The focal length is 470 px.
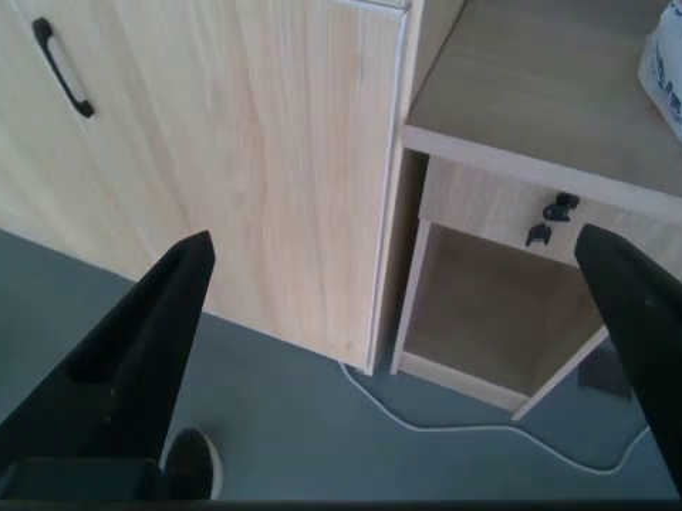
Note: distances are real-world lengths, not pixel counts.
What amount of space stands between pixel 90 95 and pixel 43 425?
0.62m

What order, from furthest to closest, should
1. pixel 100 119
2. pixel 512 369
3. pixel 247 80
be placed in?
1. pixel 512 369
2. pixel 100 119
3. pixel 247 80

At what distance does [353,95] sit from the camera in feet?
1.49

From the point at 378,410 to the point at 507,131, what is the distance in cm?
71.8

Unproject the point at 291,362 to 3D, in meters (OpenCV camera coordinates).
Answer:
(-0.107, 0.247, 1.062)

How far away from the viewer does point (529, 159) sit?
17.20 inches

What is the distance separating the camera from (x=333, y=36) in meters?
0.41

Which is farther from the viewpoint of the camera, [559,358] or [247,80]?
[559,358]

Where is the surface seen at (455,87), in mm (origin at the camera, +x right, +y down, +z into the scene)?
(122, -175, 496)

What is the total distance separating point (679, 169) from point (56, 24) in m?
0.65

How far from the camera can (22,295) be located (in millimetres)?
1157

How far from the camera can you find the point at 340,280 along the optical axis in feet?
2.36

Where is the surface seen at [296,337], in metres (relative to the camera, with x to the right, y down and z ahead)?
(-0.087, 0.169, 0.947)

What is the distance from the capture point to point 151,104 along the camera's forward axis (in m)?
0.57

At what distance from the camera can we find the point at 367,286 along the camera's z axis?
70.7 cm

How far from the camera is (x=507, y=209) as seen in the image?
0.51 meters

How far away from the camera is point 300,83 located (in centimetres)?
46.4

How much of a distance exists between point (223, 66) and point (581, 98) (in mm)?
370

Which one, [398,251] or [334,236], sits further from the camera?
[398,251]

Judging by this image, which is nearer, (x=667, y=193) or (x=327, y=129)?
(x=667, y=193)

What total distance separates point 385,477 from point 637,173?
2.449 feet

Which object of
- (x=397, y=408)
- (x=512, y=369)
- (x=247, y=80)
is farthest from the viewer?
(x=397, y=408)

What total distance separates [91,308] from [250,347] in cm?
40.2
